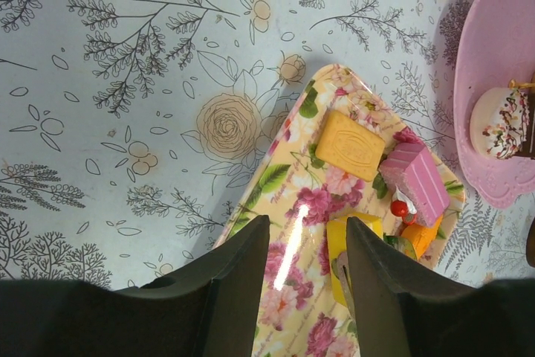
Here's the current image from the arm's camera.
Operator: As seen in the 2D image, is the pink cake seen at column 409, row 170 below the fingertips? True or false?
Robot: false
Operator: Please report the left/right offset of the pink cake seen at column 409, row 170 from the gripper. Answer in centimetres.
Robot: 7.4 cm right
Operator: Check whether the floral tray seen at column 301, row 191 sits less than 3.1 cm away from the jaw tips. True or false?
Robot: false
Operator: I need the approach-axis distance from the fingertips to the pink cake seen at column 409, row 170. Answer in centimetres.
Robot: 7.9 cm
